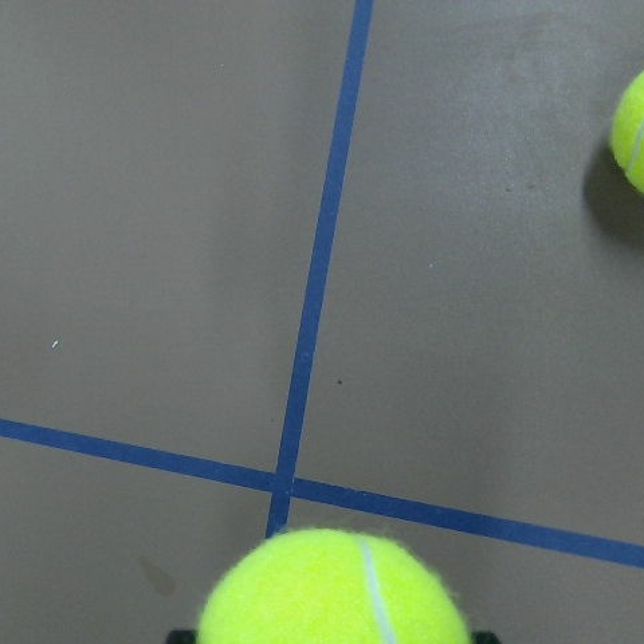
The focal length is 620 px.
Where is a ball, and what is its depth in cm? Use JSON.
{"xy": [318, 584], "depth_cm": 13.1}
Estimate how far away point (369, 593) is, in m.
0.129
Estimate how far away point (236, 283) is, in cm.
34.2
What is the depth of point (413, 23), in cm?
33.9
